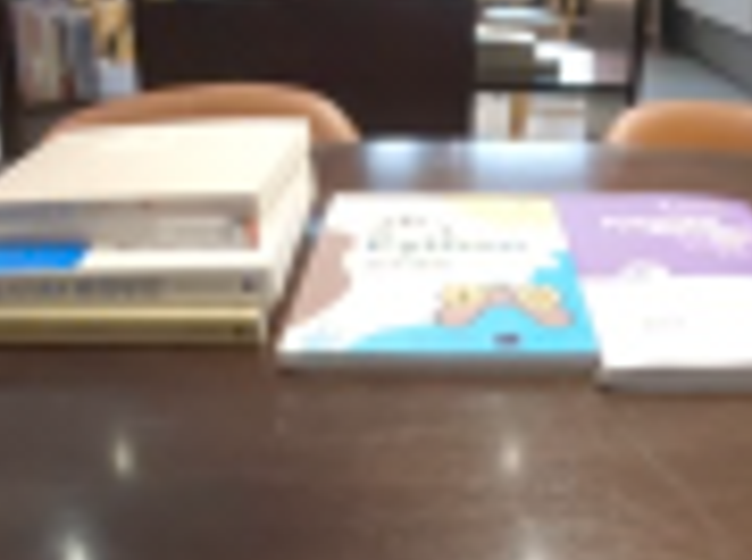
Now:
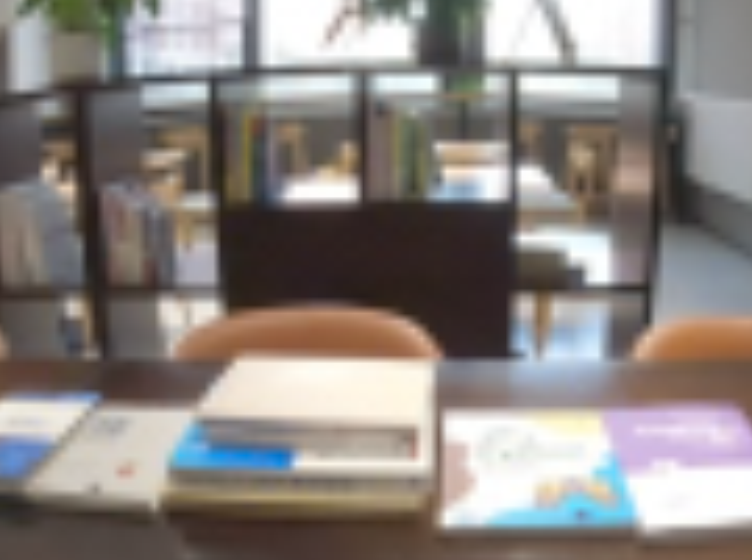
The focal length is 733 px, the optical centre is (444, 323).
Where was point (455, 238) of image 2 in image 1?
[405, 28]
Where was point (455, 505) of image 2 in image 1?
[310, 320]
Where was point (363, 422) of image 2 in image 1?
[179, 195]
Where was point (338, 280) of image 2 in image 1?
[269, 78]
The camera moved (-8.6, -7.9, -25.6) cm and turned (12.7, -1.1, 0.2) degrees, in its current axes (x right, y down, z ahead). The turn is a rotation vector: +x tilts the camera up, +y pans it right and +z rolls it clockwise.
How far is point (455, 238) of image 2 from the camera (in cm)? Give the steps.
Same point in image 1: (405, 28)
Lens distortion: too large to triangulate
Depth ≈ 183.3 cm
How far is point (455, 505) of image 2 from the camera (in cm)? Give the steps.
Same point in image 1: (310, 320)
Lens distortion: small
Without the rotation = (310, 320) rotated by (-12.7, 1.1, -0.2) degrees = (322, 485)
Parallax in x = 322 − 455 = -133 px
Pixels from centre = 322 − 444 = -122 px
Depth = (focal length × move right − pixels from centre × move ahead) / parallax = (733 × (-8.6) − (-122) × (-25.6)) / (-133) = (-6303.8 − 3123.2) / (-133) = -9427 / (-133) = 70.9 cm
